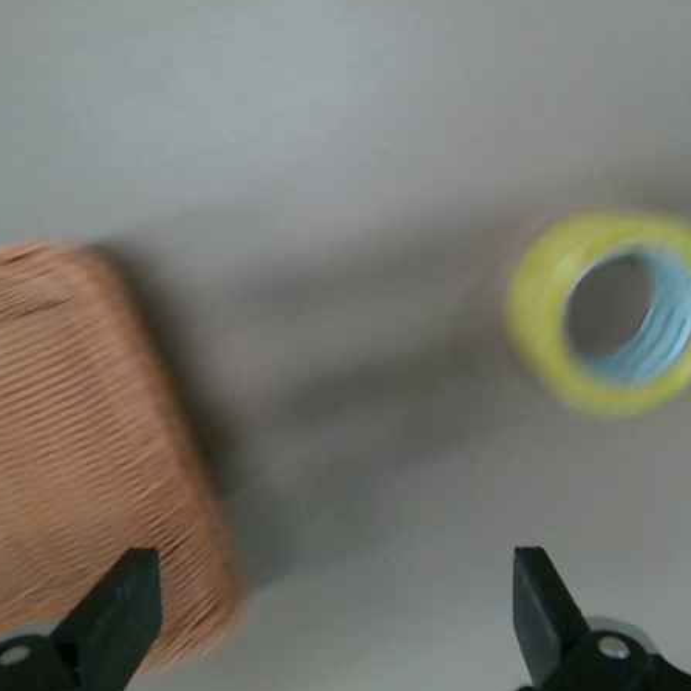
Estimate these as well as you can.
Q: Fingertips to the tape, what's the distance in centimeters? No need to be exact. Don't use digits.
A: Twenty-five centimetres.
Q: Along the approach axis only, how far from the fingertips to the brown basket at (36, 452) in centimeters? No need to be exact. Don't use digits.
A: Nineteen centimetres.
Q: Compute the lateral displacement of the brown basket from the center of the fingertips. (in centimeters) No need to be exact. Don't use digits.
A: Left: twenty centimetres.
